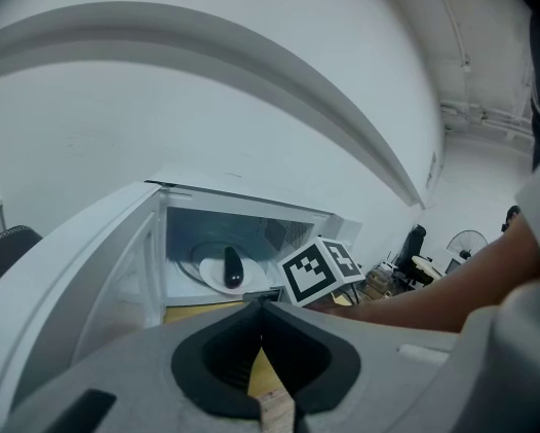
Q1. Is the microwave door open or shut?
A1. It is open.

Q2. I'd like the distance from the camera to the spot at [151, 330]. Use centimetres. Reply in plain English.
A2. The spot at [151, 330] sits about 5.4cm away.

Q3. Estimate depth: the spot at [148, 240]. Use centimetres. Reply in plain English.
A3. Somewhere near 14.9cm.

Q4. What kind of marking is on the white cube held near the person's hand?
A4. It has black-and-white square patterns that look like fiducial markers.

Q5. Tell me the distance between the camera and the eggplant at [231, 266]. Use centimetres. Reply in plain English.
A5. Roughly 35.2cm.

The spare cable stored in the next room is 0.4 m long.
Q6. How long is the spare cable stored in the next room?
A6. 0.4 m

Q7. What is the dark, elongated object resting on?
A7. It is resting on a white plate.

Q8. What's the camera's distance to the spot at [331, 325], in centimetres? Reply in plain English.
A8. Roughly 6.8cm.

